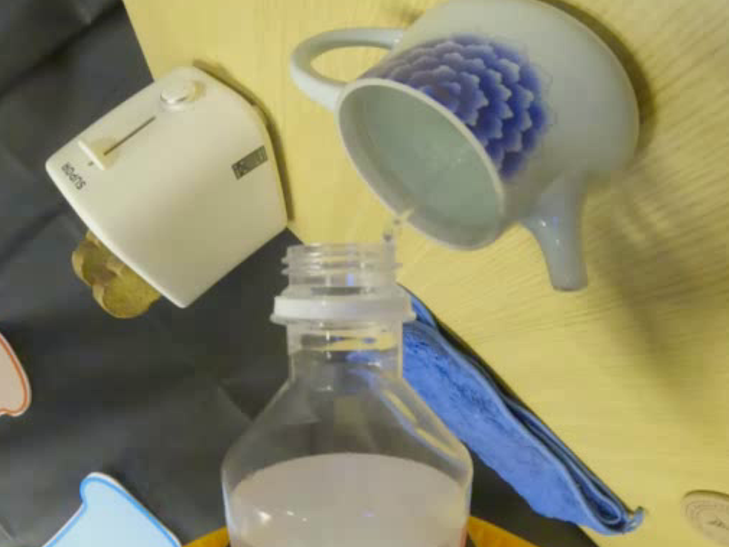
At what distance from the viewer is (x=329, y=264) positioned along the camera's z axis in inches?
4.14

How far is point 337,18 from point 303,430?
0.706 feet

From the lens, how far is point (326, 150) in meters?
0.334

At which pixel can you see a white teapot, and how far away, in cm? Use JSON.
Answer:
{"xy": [505, 111], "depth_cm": 10.1}

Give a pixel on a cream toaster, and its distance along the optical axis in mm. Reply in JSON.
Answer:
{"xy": [168, 184], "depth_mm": 307}

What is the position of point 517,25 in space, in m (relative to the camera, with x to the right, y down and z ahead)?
(0.043, -0.081, 0.108)

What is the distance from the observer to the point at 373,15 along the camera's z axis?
7.26 inches

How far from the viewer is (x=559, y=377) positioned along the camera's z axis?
31.6 centimetres

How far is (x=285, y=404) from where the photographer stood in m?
0.105

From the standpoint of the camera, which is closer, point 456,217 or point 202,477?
point 456,217

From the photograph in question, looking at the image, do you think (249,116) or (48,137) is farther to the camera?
(48,137)

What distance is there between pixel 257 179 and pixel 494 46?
0.303 m

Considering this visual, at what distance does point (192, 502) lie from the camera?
441mm

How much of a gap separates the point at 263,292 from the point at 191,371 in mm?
136

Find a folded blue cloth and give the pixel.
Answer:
[505, 429]

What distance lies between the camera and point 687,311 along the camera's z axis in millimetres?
173

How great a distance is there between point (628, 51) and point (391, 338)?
128mm

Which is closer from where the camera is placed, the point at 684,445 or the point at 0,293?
the point at 684,445

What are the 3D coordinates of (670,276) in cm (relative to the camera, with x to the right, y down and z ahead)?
(13.4, -0.3, 17.0)

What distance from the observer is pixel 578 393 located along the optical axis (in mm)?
306
